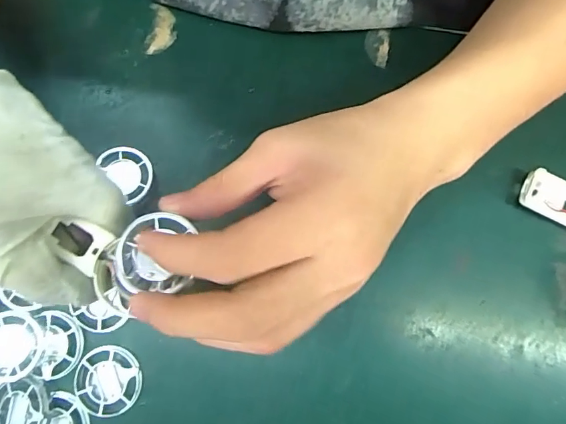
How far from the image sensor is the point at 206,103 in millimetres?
295

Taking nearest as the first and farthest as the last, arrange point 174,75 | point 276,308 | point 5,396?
point 276,308, point 5,396, point 174,75

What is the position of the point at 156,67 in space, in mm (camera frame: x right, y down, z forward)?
(-87, -99, 298)

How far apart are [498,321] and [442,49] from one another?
0.582 feet

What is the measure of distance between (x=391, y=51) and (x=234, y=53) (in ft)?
0.344

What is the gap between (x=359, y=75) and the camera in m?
0.308

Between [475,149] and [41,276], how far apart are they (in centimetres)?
21.2

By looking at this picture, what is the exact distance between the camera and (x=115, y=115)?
0.292 metres

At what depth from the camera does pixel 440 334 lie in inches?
11.39

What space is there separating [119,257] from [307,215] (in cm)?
8.8

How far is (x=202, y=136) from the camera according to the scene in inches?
11.44

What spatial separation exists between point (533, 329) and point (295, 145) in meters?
0.201

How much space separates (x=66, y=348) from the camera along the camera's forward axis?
0.262 meters

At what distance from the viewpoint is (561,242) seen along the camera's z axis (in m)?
0.307

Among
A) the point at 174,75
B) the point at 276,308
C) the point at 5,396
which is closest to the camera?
the point at 276,308

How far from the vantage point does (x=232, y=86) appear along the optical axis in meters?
0.298

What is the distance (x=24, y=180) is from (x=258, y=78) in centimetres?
16.8

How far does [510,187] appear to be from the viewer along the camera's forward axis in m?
0.307

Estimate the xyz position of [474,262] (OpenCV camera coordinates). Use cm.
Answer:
(11.7, 3.1, 30.0)

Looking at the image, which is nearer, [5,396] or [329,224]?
[329,224]

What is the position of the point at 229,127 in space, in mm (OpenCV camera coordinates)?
(-36, -55, 291)

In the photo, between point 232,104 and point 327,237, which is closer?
point 327,237

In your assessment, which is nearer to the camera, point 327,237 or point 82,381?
point 327,237
